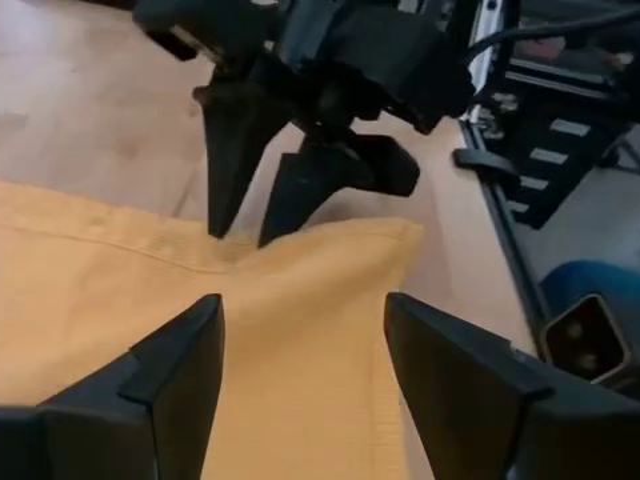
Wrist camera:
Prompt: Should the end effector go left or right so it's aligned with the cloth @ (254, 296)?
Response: Left

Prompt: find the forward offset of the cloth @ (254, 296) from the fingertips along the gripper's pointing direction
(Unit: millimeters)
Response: Approximately 104 millimeters

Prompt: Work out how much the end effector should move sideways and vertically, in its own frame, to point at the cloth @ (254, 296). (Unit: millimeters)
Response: Left: 15 millimeters, down: 46 millimeters

